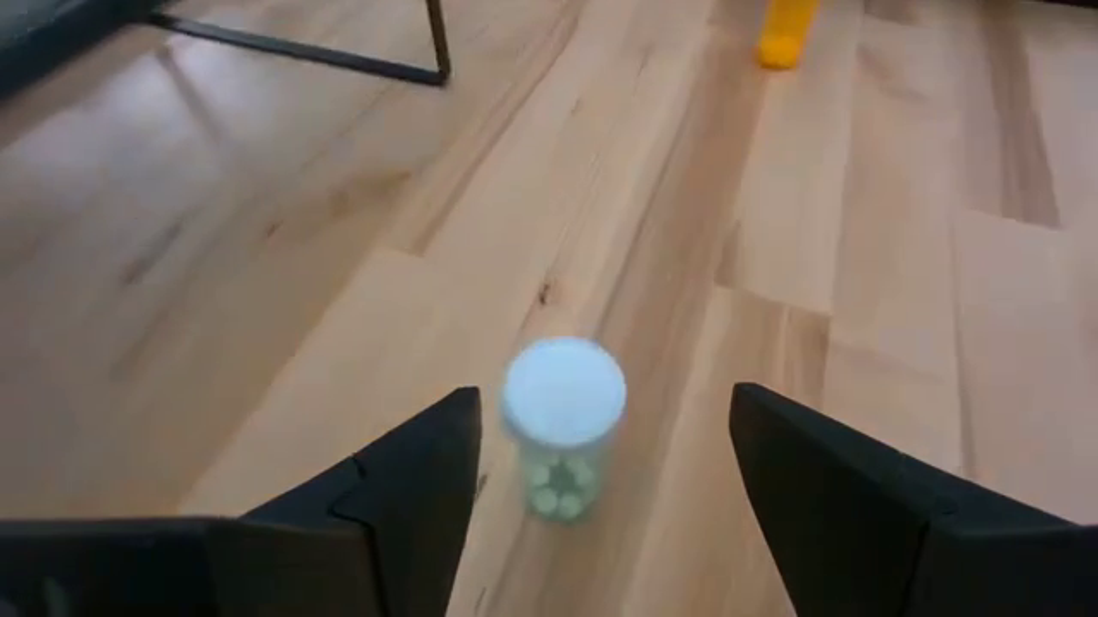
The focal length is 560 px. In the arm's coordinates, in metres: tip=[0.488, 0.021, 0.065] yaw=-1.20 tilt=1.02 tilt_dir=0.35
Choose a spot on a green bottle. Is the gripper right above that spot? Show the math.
Green bottle: at (565, 431)
Spot straight below the gripper: (602, 425)
Error right in the picture ≈ -0.007 m
Error up in the picture ≈ -0.001 m
Picture right, in the arm's axes = (cos(yaw), sin(yaw)) = (cos(-1.20), sin(-1.20)) = (0.362, -0.932)
Picture up, in the arm's axes = (-sin(yaw), cos(yaw)) = (0.932, 0.362)
Move = error right * picture right + error up * picture up = -0.007 * (0.362, -0.932) + (-0.001) * (0.932, 0.362) = (-0.003, 0.006) m
New position = tip + move = (0.488, 0.021) + (-0.003, 0.006) = (0.485, 0.027) m
Distance to move = sqrt((-0.003)^2 + 0.006^2) = 0.007 m
Lined up (within 0.02 m)? 0.007 < 0.02, so yes
